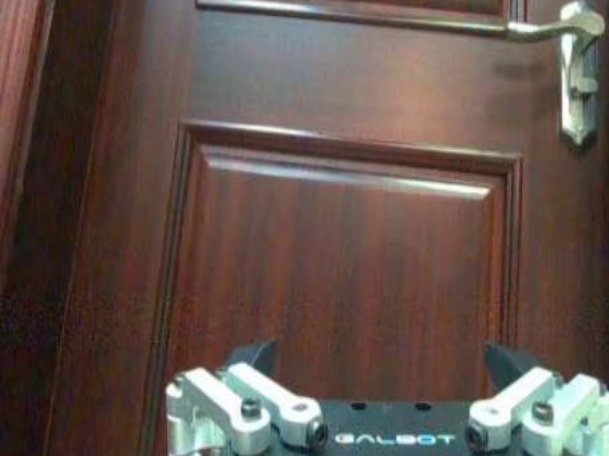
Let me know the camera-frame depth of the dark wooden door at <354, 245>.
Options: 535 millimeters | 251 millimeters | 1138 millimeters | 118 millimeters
535 millimeters
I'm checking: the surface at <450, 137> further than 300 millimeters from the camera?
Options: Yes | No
Yes
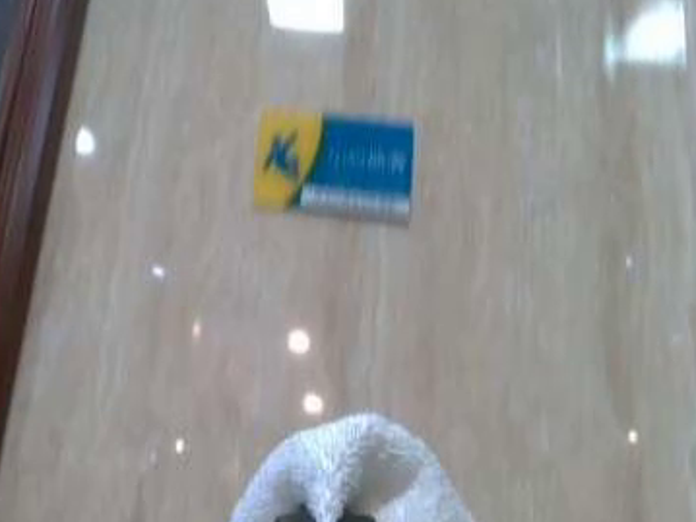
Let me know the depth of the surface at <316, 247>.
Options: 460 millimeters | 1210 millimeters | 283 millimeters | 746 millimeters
460 millimeters
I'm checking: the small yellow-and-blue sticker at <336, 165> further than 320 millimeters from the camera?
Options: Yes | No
Yes
